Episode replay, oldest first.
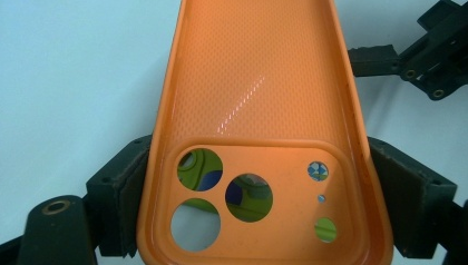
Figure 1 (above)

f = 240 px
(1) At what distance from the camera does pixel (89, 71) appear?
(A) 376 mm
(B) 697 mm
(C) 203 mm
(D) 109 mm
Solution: C
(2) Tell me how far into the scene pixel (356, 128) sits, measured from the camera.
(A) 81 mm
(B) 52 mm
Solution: A
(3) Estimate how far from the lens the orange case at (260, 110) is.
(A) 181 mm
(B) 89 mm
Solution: B
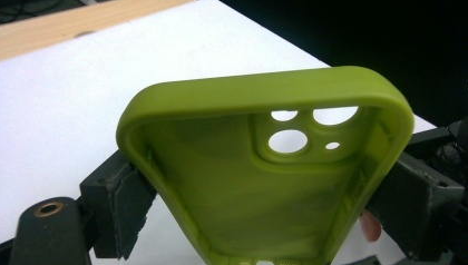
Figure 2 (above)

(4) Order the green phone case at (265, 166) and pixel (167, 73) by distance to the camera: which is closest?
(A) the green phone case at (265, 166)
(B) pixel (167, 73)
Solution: A
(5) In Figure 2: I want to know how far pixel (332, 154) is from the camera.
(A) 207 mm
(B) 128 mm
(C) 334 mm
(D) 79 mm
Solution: D
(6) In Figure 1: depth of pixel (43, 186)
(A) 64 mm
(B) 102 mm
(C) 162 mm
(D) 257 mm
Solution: C
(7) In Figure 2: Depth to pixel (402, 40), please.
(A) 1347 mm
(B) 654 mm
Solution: B
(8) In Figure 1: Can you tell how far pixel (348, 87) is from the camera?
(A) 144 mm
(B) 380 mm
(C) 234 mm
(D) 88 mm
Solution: D
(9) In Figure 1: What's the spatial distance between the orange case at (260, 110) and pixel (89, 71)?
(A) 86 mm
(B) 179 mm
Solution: B
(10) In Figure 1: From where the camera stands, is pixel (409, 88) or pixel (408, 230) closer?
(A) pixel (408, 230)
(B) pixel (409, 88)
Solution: A
